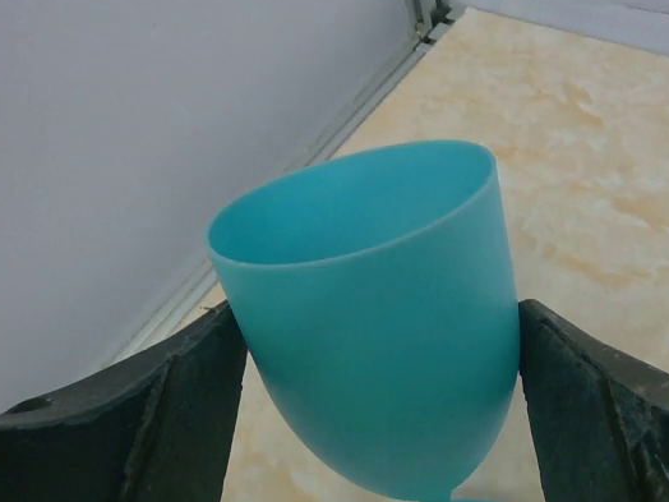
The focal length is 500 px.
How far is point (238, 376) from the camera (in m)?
0.134
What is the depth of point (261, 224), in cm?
14.2
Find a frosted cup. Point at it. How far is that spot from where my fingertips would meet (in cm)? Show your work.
Where the fingertips would meet: at (384, 313), depth ≈ 14.9 cm
Frosted cup: at (363, 266), depth ≈ 9.2 cm
Ahead = object depth - fingertip depth = 9.2 - 14.9 = -5.7 cm
Right of the fingertips ≈ -0.4 cm
Down from the fingertips ≈ -1.6 cm
Distance = sqrt(ahead^2 + right^2 + down^2) = sqrt((-5.7)^2 + (-0.4)^2 + (-1.6)^2) = 5.9 cm
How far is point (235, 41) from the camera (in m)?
0.343
